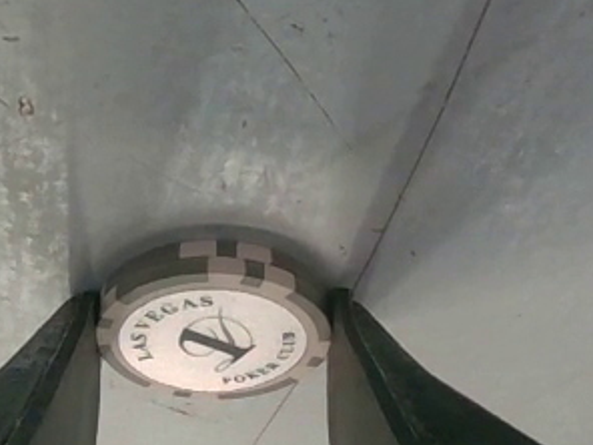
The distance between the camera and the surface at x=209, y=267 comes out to 13.2 centimetres.
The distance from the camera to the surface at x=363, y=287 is 14.7 centimetres.
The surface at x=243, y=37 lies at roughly 10.5 centimetres from the camera.
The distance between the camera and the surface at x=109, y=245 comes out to 13.5 centimetres.
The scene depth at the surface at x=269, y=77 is 11.0 centimetres.
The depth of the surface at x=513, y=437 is 9.0 centimetres.
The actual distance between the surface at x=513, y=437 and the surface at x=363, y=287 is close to 5.9 centimetres.
